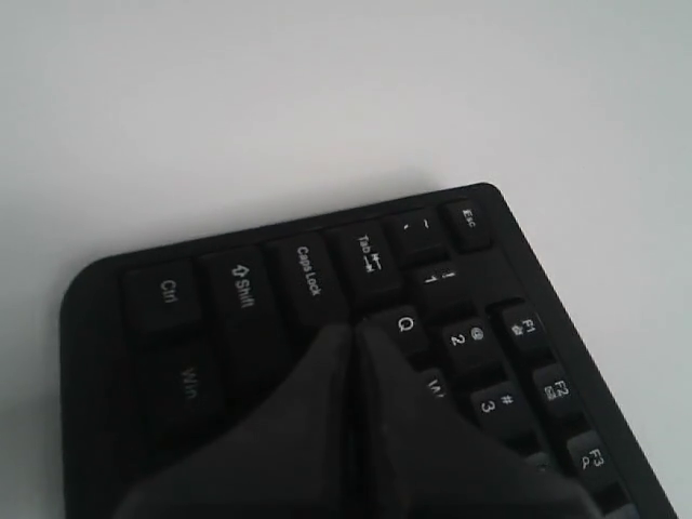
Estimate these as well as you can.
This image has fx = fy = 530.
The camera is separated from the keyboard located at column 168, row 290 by 14cm.
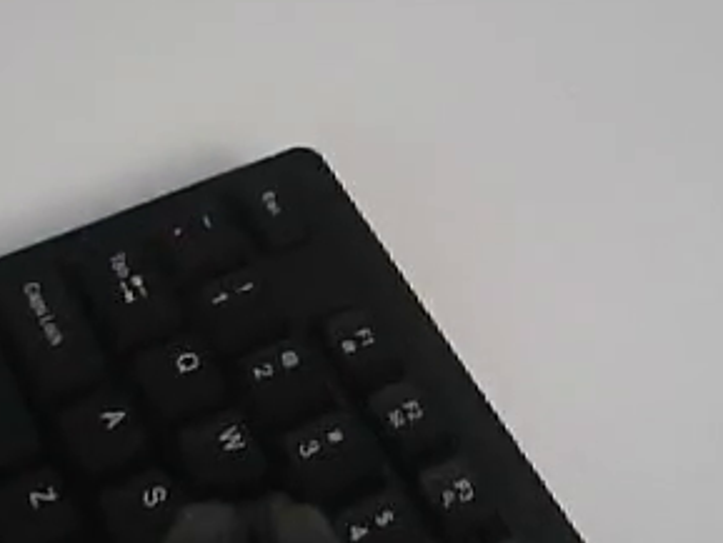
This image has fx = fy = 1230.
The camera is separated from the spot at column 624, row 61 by 35cm.
